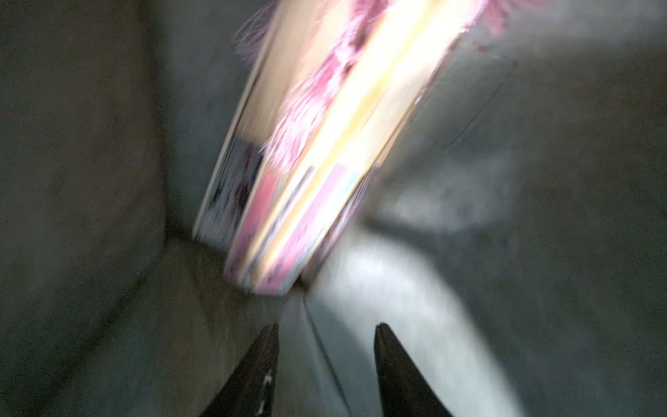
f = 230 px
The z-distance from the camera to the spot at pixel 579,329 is 9.1cm.
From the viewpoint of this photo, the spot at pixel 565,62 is 9.9cm away.
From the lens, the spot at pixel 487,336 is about 11.1cm away.
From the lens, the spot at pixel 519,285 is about 10.5cm away.
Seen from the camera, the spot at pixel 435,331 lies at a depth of 12.6cm.
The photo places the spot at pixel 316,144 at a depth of 13.6cm.
